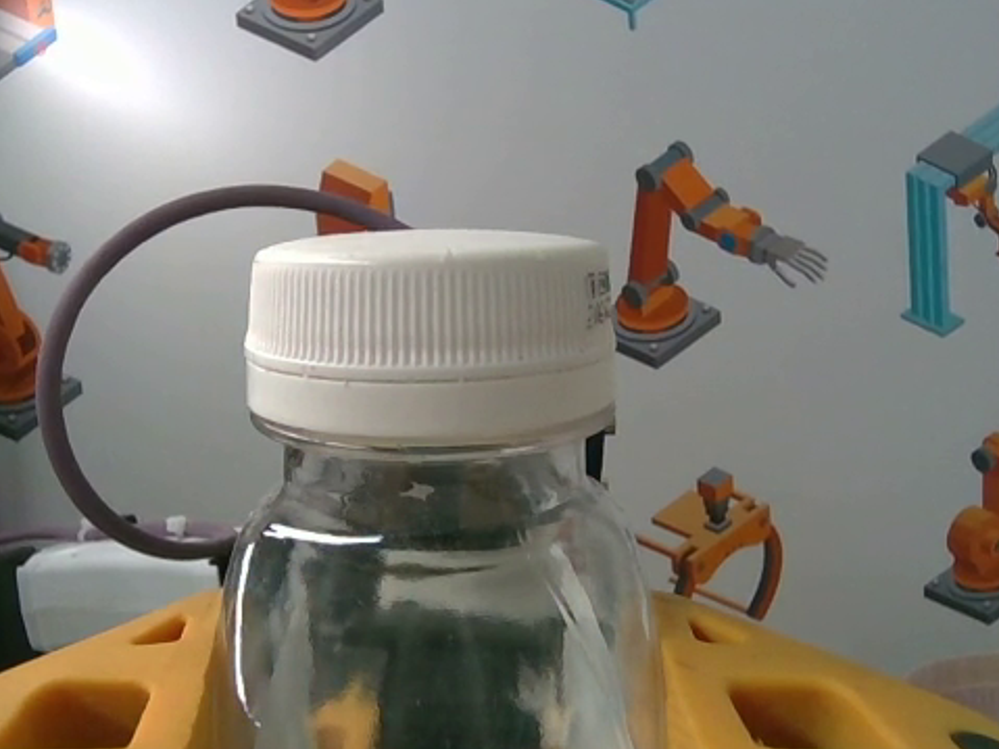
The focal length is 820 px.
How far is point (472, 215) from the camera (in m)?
0.726
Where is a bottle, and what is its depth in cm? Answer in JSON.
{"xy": [436, 666], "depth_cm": 7.1}
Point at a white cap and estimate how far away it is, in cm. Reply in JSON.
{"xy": [388, 336], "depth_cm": 7.3}
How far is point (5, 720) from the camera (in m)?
0.068
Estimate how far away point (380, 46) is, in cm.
70.7
